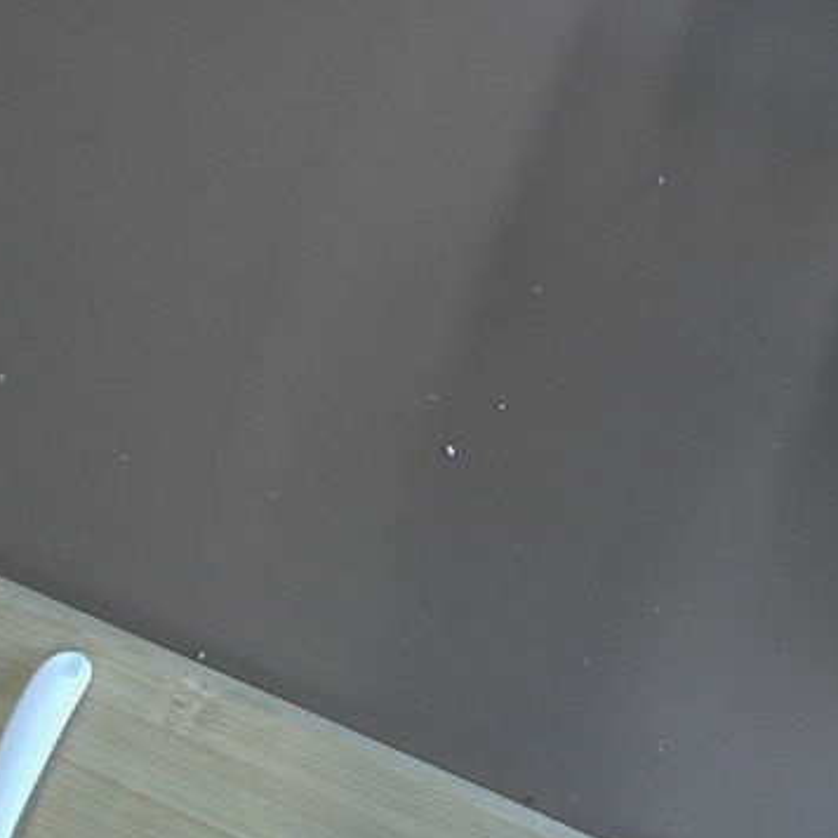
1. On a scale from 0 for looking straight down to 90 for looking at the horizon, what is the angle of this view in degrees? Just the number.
11
